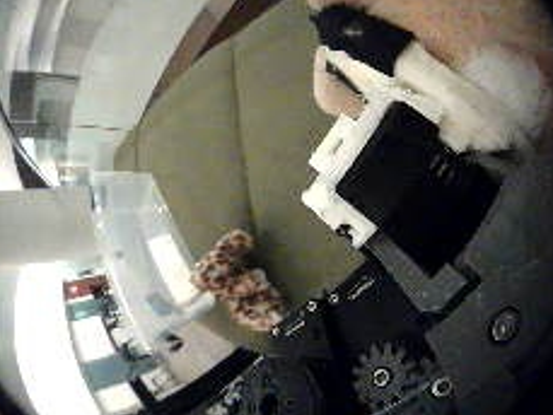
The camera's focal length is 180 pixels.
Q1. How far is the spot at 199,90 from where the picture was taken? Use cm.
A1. The spot at 199,90 appears at a camera distance of 34.1 cm.

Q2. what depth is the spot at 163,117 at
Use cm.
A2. The depth of the spot at 163,117 is 44.0 cm.

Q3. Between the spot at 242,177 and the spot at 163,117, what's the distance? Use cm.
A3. The Euclidean distance from the spot at 242,177 to the spot at 163,117 measures 37.7 cm.

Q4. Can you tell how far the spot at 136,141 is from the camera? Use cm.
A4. Judging by eye, the spot at 136,141 is 58.9 cm from the camera.

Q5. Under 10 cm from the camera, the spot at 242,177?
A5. Nope.

